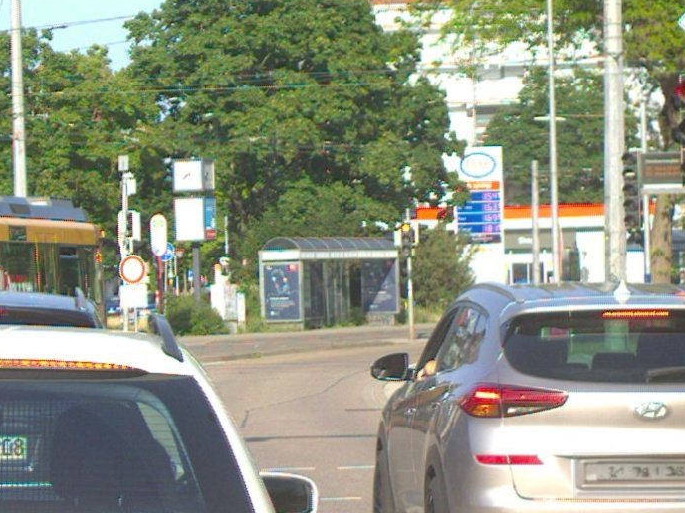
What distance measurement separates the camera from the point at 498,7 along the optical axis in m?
76.5

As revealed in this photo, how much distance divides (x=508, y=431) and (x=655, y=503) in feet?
2.48

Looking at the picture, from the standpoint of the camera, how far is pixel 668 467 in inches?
634

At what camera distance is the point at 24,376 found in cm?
716

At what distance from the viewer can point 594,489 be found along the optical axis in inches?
628

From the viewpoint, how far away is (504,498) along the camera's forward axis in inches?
627

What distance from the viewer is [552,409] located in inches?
630

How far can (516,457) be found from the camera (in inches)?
634

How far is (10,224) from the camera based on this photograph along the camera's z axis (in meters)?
63.5

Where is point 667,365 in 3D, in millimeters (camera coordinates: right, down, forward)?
(1508, 503, 16001)

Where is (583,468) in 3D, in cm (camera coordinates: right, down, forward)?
(112, 98, 1590)

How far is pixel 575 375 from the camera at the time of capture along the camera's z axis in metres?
16.0

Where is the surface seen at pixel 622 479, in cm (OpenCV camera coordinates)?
(131, 104, 1612)

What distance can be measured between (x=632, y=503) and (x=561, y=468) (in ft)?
1.21
